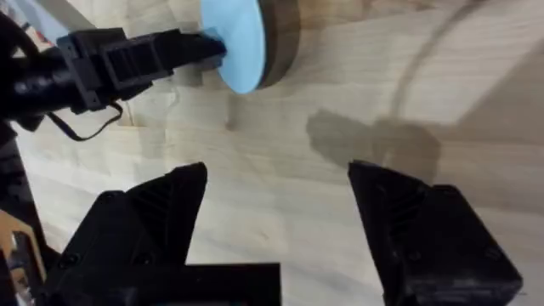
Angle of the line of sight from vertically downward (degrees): 40
